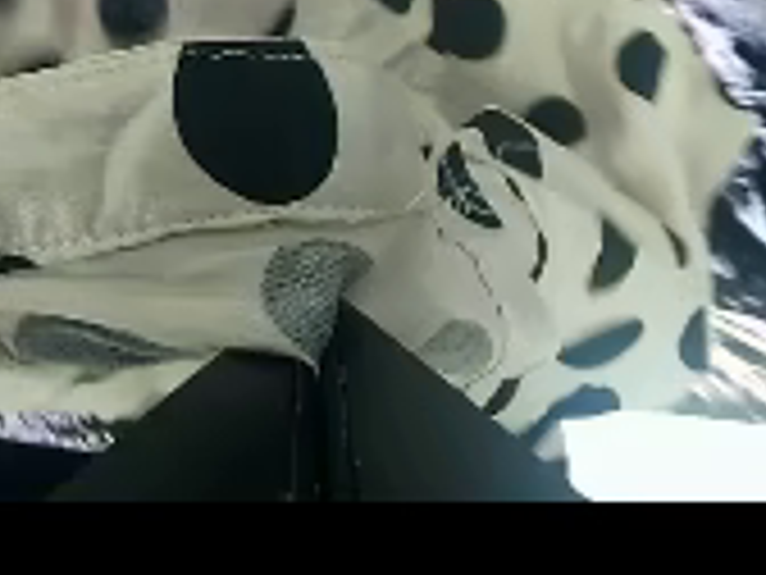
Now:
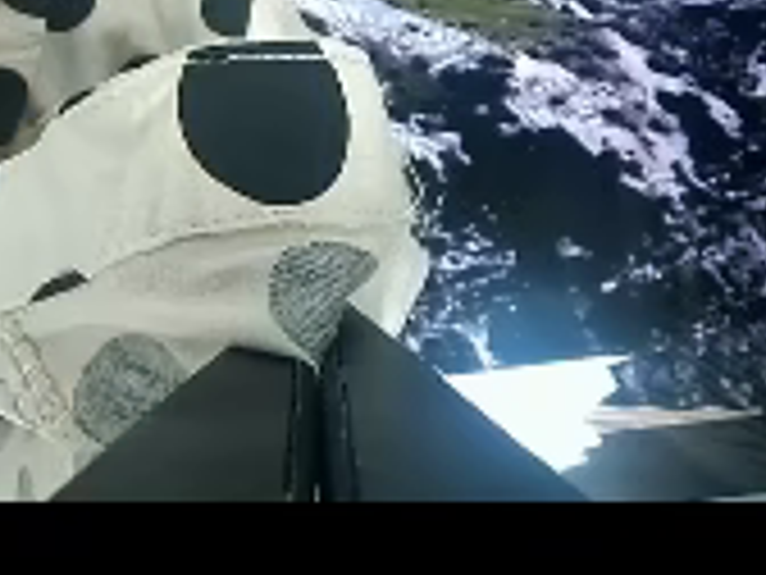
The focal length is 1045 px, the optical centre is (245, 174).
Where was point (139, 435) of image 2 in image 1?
on the gripper
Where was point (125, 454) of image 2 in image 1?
on the gripper
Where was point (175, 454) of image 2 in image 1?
on the gripper
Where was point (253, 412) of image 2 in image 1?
on the gripper
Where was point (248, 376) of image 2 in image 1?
on the gripper
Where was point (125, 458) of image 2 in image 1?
on the gripper
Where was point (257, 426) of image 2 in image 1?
on the gripper
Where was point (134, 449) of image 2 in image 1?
on the gripper
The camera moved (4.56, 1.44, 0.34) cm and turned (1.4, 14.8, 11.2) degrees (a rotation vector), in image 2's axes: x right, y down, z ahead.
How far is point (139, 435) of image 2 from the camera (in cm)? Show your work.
Match in image 1: it moves with the camera, so can't triangulate
Estimated depth: about 11.3 cm
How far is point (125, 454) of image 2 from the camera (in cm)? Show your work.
Match in image 1: it moves with the camera, so can't triangulate
Estimated depth: about 10.8 cm
